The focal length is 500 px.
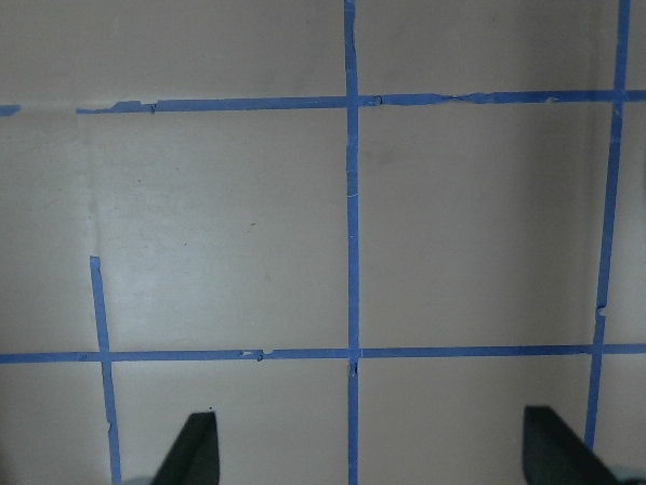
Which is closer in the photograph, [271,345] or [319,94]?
[319,94]

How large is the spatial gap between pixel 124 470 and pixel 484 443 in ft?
1.209

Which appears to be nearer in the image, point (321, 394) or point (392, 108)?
point (392, 108)

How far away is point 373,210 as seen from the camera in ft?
1.526

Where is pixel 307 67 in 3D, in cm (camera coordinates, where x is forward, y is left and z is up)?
(44.3, 1.3, 15.4)

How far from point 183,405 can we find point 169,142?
0.258m

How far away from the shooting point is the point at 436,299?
480mm

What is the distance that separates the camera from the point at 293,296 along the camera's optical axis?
1.584ft

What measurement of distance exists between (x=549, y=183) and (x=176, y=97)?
34.5cm

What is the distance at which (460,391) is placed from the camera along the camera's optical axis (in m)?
0.496

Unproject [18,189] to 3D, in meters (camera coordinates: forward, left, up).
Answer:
(0.470, 0.282, 0.049)

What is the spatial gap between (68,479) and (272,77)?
1.497 ft

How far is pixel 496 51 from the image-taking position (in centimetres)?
43.7

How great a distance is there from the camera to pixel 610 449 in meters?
0.504

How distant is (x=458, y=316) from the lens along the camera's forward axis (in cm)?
48.2

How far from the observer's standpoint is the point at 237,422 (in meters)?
0.509

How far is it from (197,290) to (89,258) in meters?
0.106

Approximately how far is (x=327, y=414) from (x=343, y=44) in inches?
13.81

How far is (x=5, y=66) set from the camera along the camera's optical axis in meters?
0.450

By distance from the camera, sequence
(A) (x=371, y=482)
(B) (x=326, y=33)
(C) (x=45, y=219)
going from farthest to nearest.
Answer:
(A) (x=371, y=482), (C) (x=45, y=219), (B) (x=326, y=33)

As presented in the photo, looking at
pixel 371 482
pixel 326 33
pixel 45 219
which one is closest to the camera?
pixel 326 33

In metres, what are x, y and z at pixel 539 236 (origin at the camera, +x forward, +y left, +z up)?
(0.466, -0.201, 0.006)

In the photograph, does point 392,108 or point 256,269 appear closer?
point 392,108
